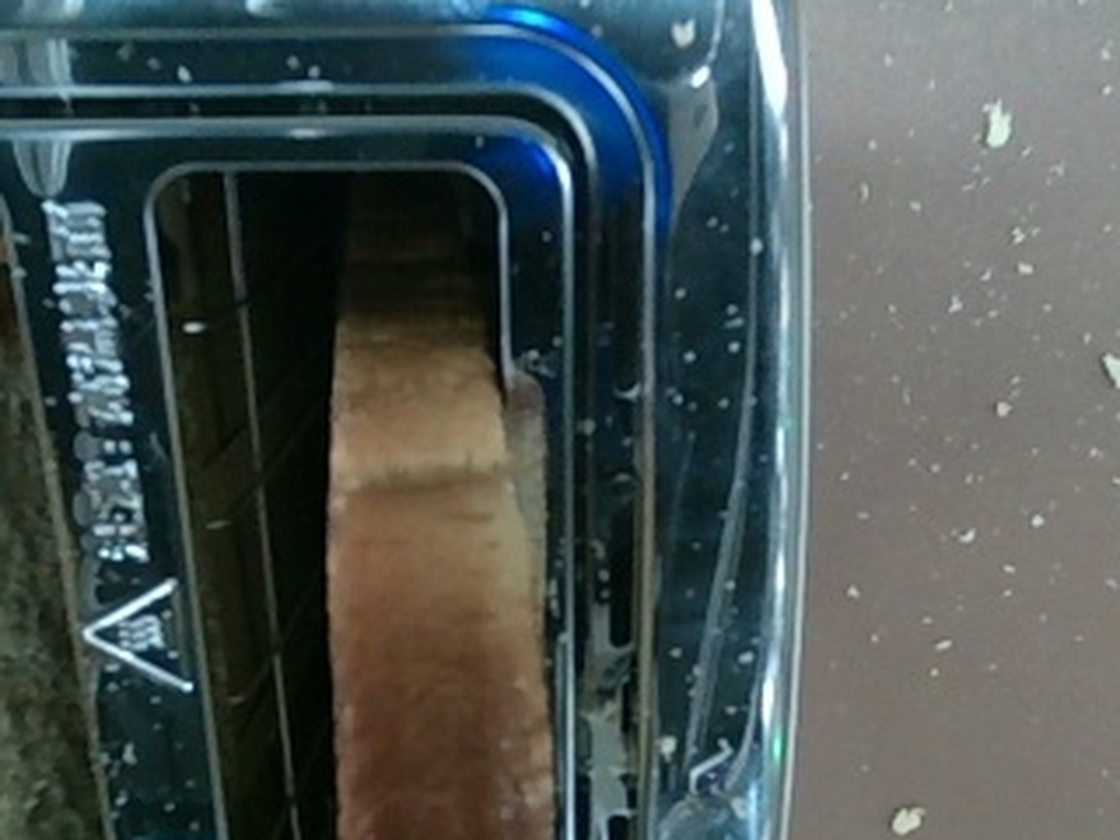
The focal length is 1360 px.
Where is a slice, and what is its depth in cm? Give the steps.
Location: (428, 565)
Opposite edges: (339, 741), (552, 731)
Span in pixels = √((552 − 339)² + (741 − 731)²) = 213 px
Actual span ≈ 1.8 cm
Depth = focal length × actual span ÷ span in pixels = 1360 × 1.8 ÷ 213 = 11.5 cm
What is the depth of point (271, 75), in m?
0.13
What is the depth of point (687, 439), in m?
0.14
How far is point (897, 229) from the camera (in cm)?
31.4
